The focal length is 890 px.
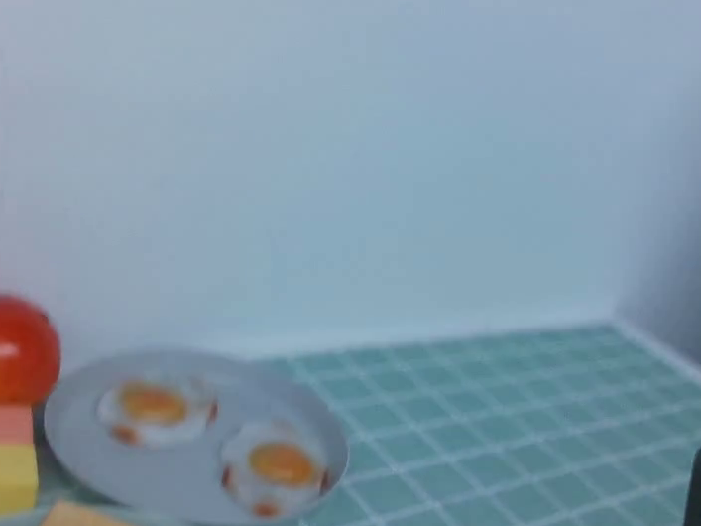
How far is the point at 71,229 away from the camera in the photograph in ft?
1.922

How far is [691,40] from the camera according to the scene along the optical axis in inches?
34.32

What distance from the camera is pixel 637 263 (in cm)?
99.5

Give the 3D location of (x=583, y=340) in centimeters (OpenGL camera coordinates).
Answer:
(25.2, -8.4, -95.5)

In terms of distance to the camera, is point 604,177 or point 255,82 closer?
point 255,82

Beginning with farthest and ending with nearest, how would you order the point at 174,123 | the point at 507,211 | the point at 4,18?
the point at 507,211 → the point at 174,123 → the point at 4,18

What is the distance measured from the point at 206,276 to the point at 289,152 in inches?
4.28

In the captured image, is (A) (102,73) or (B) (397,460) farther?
(B) (397,460)

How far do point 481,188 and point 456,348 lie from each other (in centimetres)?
16.1

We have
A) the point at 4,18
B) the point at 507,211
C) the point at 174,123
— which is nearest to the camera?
the point at 4,18

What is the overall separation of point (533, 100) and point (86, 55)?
0.396 metres

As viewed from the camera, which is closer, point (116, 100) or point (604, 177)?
point (116, 100)

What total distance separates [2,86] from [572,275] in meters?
0.604

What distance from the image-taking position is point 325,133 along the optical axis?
0.666m

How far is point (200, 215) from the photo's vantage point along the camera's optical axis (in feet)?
2.087

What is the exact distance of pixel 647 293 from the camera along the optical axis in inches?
40.81

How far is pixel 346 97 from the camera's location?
663 mm

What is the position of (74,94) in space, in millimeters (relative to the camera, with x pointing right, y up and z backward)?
(-164, 100, -549)

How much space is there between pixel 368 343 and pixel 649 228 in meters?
0.382

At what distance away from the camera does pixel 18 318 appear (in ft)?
1.768

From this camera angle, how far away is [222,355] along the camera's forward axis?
0.701 metres

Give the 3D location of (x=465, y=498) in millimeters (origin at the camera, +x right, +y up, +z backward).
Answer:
(80, -164, -614)

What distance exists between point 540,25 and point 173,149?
1.096ft
